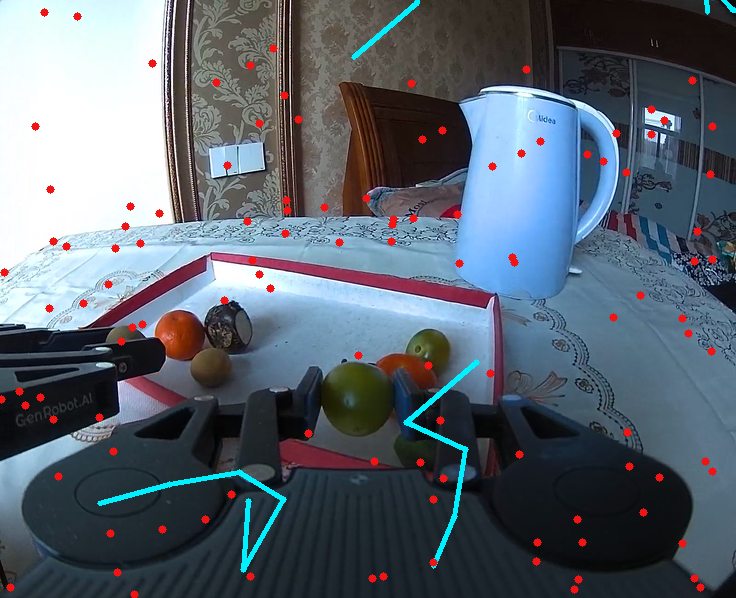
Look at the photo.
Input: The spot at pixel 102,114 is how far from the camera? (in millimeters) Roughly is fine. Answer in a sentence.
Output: As far as I can tell, the spot at pixel 102,114 is 651 mm from the camera.
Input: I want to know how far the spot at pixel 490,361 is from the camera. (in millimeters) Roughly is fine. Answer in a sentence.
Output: The spot at pixel 490,361 lies at roughly 245 mm from the camera.
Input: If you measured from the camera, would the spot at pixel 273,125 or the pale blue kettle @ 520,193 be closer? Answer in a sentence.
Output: Of the spot at pixel 273,125 and the pale blue kettle @ 520,193, the shallower in depth is the pale blue kettle @ 520,193.
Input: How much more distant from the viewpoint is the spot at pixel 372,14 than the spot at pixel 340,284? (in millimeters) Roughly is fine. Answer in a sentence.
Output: The difference in camera distance, the spot at pixel 372,14 minus the spot at pixel 340,284, is 732 mm.
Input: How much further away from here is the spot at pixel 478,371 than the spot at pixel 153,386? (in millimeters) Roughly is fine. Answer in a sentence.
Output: Compared with the spot at pixel 153,386, the spot at pixel 478,371 is farther from the lens by 53 mm.
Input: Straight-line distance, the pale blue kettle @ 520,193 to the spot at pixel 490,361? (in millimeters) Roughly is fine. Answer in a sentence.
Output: Between the pale blue kettle @ 520,193 and the spot at pixel 490,361, the distance is 191 mm.
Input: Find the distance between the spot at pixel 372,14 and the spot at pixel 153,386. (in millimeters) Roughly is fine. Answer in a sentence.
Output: The spot at pixel 372,14 and the spot at pixel 153,386 sit about 1498 mm from each other.
